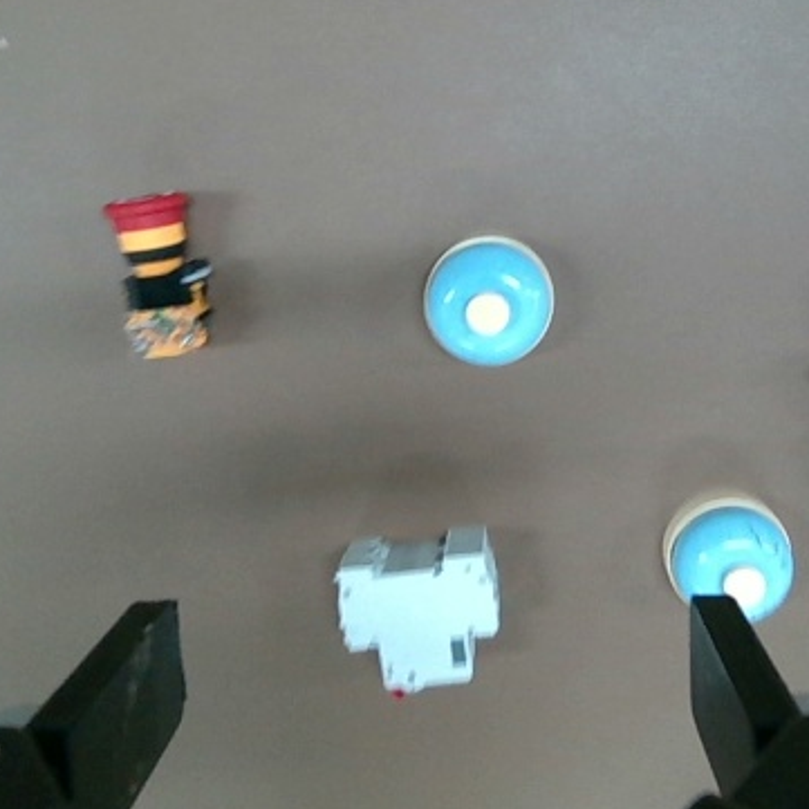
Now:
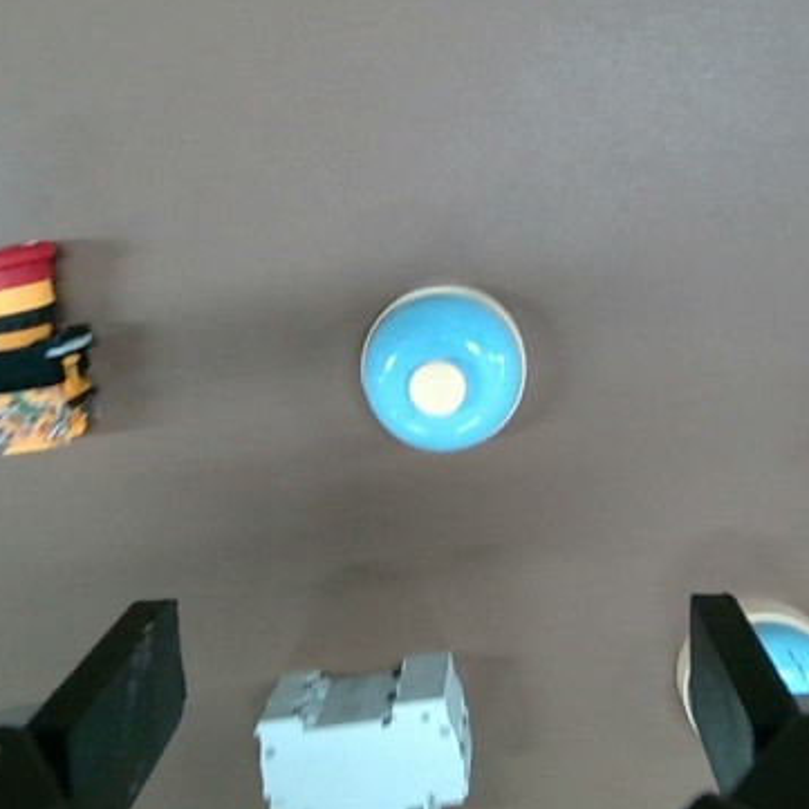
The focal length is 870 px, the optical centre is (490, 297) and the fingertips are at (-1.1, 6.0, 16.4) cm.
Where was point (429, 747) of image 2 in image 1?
[470, 591]
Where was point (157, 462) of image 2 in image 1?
[261, 368]
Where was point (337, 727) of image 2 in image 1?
[398, 575]
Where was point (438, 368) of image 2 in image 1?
[486, 300]
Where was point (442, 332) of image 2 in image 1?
[490, 272]
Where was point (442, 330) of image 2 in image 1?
[490, 270]
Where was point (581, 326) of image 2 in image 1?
[597, 270]
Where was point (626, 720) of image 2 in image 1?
[621, 583]
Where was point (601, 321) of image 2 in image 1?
[613, 268]
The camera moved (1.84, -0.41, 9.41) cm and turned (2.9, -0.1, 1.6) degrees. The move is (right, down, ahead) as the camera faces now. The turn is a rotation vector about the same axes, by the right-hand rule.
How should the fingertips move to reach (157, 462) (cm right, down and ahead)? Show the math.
Match in image 1: (261, 368)
Lens distortion: small
Without the rotation = (261, 368) rotated by (-2.9, 0.1, -1.6) degrees = (264, 419)
Parallax in x = 264 - 157 = 107 px
Pixels from centre = 264 - 490 = -226 px
Depth = (focal length * move right - pixels from centre * move ahead) / parallax = (870 * 1.84 - (-226) * 9.41) / 107 = (1600.8 - (-2126.66)) / 107 = 3727.46 / 107 = 34.8 cm
Right of the camera = (x - centre x) * depth / focal length = (157 - 490) * 34.8 / 870 = -13.3 cm
Down from the camera = (y - centre y) * depth / focal length = (462 - 297) * 34.8 / 870 = 6.6 cm
From the fingertips = (right, down, depth) - fingertips = (-13.3, 6.6, 34.8) - (-1.1, 6.0, 16.4) = (-12.2, 0.6, 18.4) cm
Would closing now pinch that exact spot? no
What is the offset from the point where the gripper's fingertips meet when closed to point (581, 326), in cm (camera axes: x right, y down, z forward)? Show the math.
Match in image 1: (597, 270)
Lens distortion: small
Without the rotation = (597, 270) rotated by (-2.9, 0.1, -1.6) degrees = (598, 311)
Parallax in x = 598 - 581 = 17 px
Pixels from centre = 598 - 490 = 108 px
Depth = (focal length * move right - pixels from centre * move ahead) / parallax = (870 * 1.84 - 108 * 9.41) / 17 = (1600.8 - 1016.28) / 17 = 584.52 / 17 = 34.4 cm
Right of the camera = (x - centre x) * depth / focal length = (581 - 490) * 34.4 / 870 = 3.6 cm
Down from the camera = (y - centre y) * depth / focal length = (326 - 297) * 34.4 / 870 = 1.1 cm
From the fingertips = (right, down, depth) - fingertips = (3.6, 1.1, 34.4) - (-1.1, 6.0, 16.4) = (4.7, -4.9, 18.0) cm
Would closing now pinch that exact spot? no
